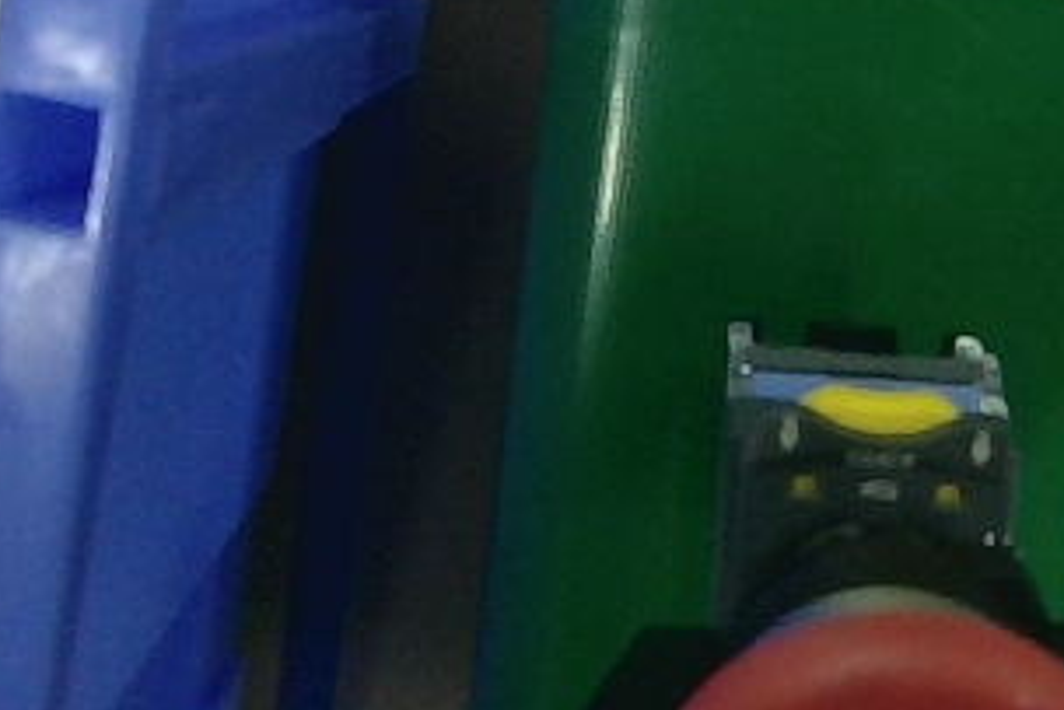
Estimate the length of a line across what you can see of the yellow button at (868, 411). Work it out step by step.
Physical size ≈ 1.6 cm
Opposite edges: (802, 405), (955, 419)
Size in the image = √((955 - 802)² + (419 - 405)²) = 154 px
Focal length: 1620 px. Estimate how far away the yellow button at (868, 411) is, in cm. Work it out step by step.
Depth = focal length · physical size / size in the image = 1620 · 1.6 / 154 = 16.8 cm
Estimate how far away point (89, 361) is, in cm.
13.3
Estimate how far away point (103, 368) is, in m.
0.134
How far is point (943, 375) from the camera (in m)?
0.178
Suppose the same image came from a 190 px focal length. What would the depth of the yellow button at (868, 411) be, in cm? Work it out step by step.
Depth = focal length · physical size / size in the image = 190 · 1.6 / 154 = 2.0 cm
